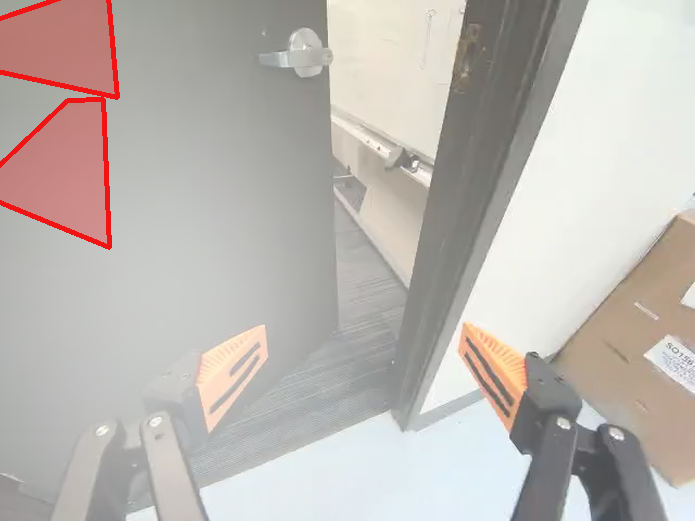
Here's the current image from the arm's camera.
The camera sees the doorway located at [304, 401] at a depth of 96.3 cm.
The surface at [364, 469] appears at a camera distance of 80.2 cm.
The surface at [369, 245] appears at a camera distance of 174.2 cm.
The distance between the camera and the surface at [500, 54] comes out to 27.6 cm.
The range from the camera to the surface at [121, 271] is 47.1 cm.
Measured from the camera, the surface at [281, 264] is 76.4 cm away.
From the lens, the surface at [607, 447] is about 9.3 cm away.
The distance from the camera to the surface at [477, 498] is 74.3 cm.
